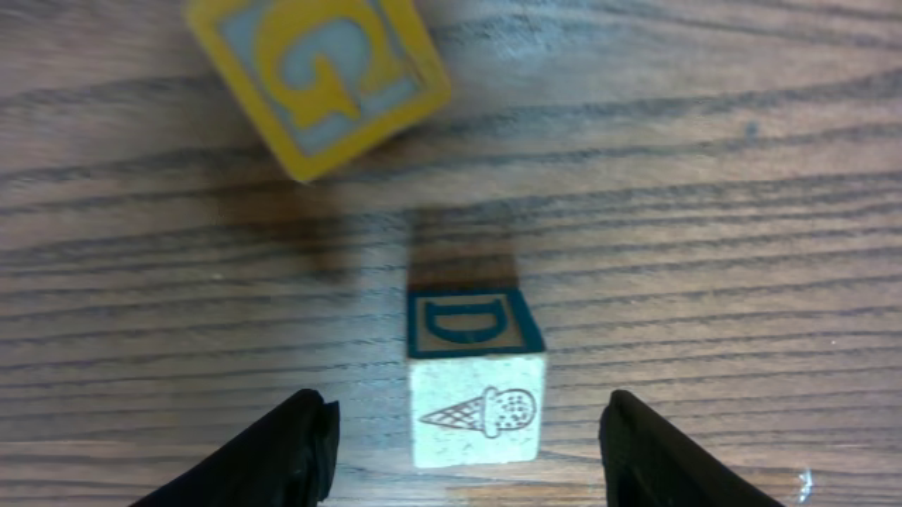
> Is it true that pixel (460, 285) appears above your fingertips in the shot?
yes
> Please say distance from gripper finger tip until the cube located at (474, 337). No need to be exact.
17 millimetres
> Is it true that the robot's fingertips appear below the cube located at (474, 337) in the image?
yes
